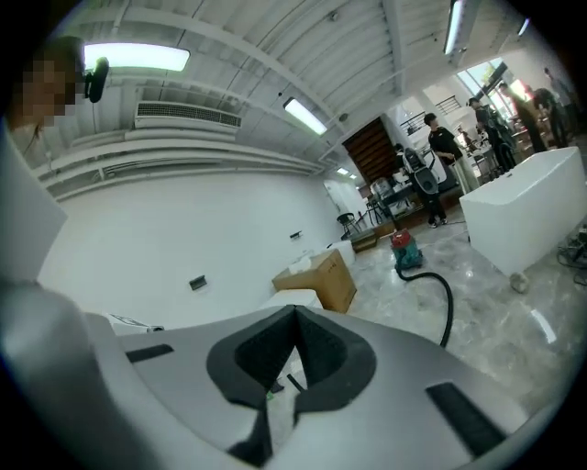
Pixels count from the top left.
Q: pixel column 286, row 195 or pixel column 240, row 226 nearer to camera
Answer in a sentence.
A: Between pixel column 286, row 195 and pixel column 240, row 226, the one that comes first in depth is pixel column 240, row 226.
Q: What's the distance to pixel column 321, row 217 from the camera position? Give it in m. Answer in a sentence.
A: The distance between the lens and pixel column 321, row 217 is 3.74 meters.
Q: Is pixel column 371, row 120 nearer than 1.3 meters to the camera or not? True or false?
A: False.
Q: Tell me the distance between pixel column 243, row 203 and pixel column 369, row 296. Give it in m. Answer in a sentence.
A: The distance of pixel column 243, row 203 from pixel column 369, row 296 is about 2.21 meters.
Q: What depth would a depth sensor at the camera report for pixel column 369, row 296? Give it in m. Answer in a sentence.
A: The picture puts pixel column 369, row 296 at a depth of 1.44 meters.
